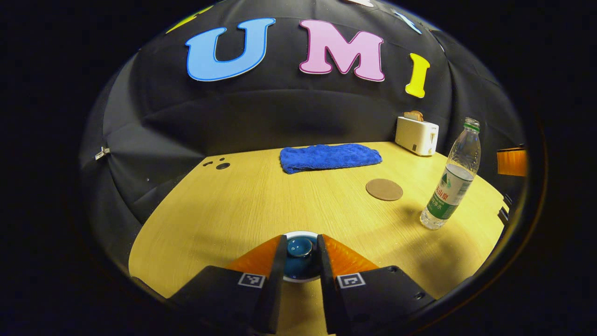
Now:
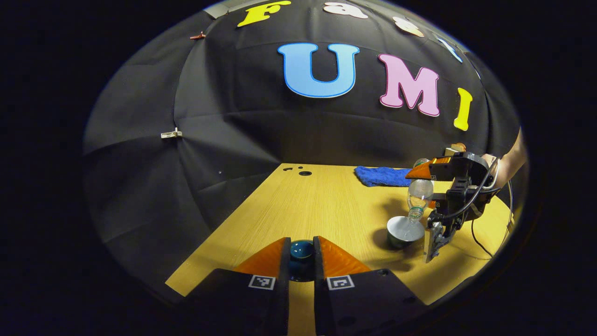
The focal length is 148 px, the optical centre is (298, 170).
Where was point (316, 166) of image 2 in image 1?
[240, 154]
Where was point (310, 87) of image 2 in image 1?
[213, 69]
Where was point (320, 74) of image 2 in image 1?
[224, 54]
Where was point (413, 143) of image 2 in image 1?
[352, 113]
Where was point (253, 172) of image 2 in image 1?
[179, 172]
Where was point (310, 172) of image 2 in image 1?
[229, 164]
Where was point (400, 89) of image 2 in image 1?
[328, 53]
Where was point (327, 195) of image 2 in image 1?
[233, 192]
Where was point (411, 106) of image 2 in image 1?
[344, 71]
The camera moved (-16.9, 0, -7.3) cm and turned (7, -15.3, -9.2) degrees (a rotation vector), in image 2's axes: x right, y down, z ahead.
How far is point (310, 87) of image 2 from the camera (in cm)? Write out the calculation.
Same point in image 1: (213, 69)
Lens distortion: too large to triangulate
Depth by eye: about 49.5 cm
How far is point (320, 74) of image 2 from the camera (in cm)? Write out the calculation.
Same point in image 1: (224, 54)
Lens distortion: too large to triangulate
Depth by eye: about 46.4 cm
